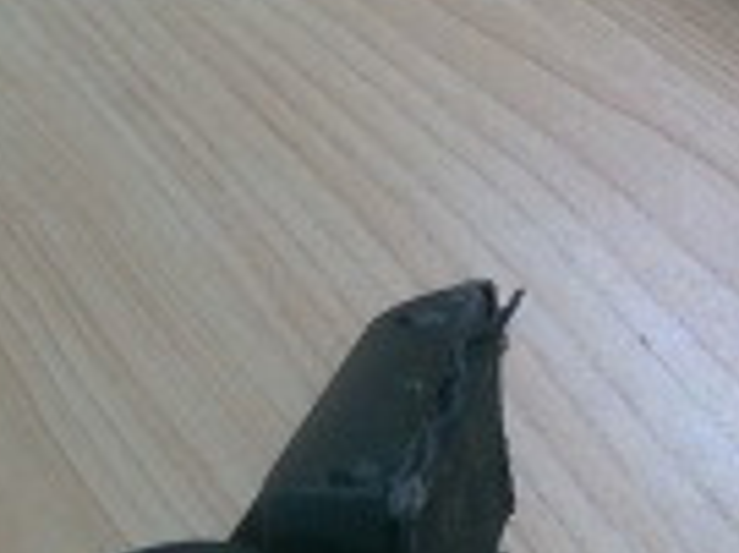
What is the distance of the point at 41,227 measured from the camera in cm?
26.0

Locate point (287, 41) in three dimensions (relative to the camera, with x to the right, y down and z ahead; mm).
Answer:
(-16, -50, 264)

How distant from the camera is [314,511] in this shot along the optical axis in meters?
0.073

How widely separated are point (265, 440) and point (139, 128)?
85 mm

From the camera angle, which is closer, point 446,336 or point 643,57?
point 446,336

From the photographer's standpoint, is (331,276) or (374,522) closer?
(374,522)

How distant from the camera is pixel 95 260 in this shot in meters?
0.249

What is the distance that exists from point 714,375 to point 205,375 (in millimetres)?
91

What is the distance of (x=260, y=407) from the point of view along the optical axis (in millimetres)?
215

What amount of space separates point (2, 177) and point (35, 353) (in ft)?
0.159

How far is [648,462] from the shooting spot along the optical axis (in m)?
0.180

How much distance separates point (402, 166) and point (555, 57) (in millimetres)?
37

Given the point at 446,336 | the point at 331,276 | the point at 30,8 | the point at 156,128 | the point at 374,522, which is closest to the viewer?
the point at 374,522

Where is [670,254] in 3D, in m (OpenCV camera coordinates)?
(0.051, -0.004, 0.199)

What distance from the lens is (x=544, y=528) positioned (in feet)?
0.595

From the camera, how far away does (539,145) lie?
22.3 centimetres

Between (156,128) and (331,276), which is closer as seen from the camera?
(331,276)

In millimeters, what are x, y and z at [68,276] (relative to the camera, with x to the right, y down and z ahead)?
(-55, 0, 250)

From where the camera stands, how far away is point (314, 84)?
0.254 metres

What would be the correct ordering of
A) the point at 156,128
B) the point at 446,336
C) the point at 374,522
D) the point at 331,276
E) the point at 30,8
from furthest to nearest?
1. the point at 30,8
2. the point at 156,128
3. the point at 331,276
4. the point at 446,336
5. the point at 374,522

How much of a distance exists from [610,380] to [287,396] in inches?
2.24

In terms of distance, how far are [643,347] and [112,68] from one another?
0.468 ft

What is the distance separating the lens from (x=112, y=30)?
28.7 cm
